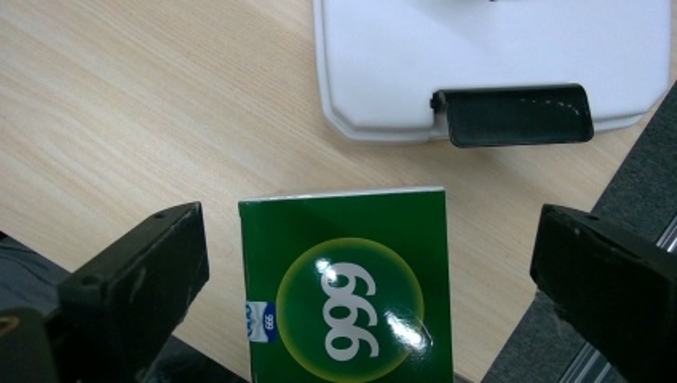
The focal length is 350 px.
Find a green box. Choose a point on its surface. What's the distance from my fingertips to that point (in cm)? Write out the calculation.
Where the fingertips would meet: at (365, 211), depth ~ 11.2 cm
Green box: at (347, 262), depth ~ 12.3 cm
Ahead = object depth - fingertip depth = 12.3 - 11.2 = 1.1 cm
Right of the fingertips ~ -0.6 cm
Down from the fingertips ~ 1.9 cm
Distance = sqrt(ahead**2 + right**2 + down**2) = sqrt(1.1**2 + (-0.6)**2 + 1.9**2) = 2.3 cm
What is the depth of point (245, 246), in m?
0.124
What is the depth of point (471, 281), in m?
0.204
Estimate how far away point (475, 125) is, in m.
0.158
